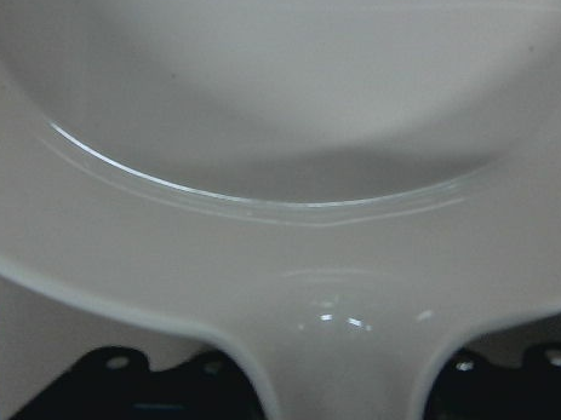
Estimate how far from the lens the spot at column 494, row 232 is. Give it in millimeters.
Approximately 159 millimeters.
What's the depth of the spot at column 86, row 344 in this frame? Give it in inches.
Approximately 7.2 inches.
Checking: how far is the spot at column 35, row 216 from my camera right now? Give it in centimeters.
Approximately 14.3 centimeters.
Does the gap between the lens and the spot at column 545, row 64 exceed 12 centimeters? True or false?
True.
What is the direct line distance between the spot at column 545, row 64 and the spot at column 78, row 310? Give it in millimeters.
Approximately 160 millimeters.
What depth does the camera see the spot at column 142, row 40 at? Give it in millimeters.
Approximately 155 millimeters.
